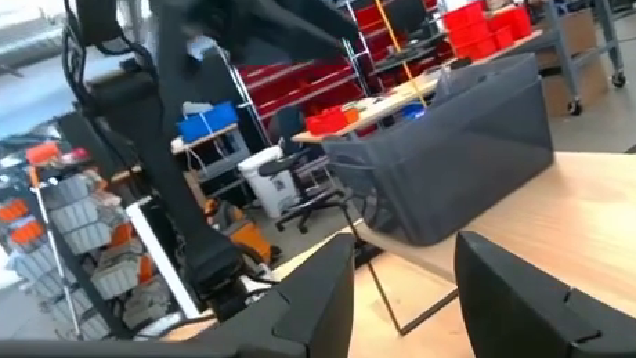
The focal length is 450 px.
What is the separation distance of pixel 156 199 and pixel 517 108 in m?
0.491

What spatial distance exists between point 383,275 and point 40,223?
209.8 cm

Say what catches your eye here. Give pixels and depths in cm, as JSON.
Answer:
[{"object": "grey basket", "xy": [455, 149], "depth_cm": 36.2}]

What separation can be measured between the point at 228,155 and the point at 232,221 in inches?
36.22

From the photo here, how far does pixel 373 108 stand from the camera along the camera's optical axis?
260.8 cm

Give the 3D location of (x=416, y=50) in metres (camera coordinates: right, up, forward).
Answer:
(0.802, 1.040, 3.547)

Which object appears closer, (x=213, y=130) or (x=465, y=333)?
(x=465, y=333)

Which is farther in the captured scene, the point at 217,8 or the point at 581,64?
the point at 581,64

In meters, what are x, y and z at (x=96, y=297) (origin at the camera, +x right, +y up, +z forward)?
(-1.114, -0.600, 2.375)

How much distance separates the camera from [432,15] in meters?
3.642

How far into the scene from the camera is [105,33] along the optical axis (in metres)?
0.523

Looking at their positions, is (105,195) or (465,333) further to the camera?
(105,195)

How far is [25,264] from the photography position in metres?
2.265

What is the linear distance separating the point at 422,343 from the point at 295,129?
3034 mm

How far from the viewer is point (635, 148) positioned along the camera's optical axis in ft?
7.659

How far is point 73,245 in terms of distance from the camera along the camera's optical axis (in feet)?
7.614

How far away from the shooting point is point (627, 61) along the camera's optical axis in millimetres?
3717

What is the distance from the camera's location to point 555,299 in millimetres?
67
